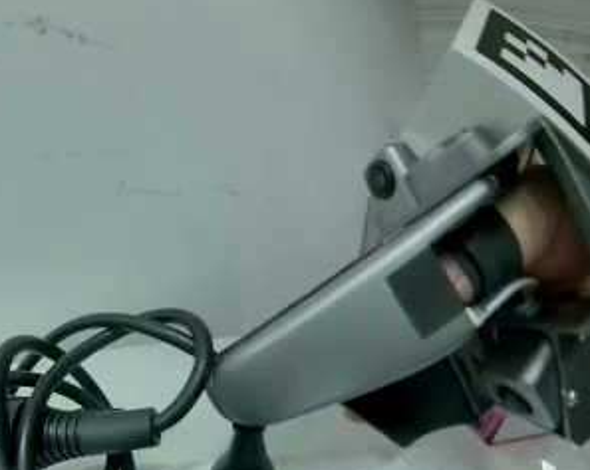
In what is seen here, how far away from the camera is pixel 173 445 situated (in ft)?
0.48

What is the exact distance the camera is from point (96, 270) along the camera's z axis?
0.26 m

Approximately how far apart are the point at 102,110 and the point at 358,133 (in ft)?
2.54

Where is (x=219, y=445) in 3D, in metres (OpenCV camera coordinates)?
(-0.041, 0.135, 0.158)

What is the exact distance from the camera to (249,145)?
48.1cm

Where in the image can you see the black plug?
[241, 449]

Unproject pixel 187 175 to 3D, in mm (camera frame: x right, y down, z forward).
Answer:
(-127, -79, 371)

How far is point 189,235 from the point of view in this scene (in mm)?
380

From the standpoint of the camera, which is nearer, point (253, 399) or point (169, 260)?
point (253, 399)

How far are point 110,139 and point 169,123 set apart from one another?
8.4 cm

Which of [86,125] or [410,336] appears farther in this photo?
[86,125]

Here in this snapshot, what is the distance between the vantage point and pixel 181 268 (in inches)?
14.55

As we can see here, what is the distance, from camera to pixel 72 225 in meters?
0.24

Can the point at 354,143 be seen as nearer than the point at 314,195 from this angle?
No

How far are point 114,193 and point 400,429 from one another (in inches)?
12.19

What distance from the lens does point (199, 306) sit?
0.40 m

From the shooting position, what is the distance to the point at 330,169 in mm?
769

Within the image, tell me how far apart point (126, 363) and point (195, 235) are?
19.9cm
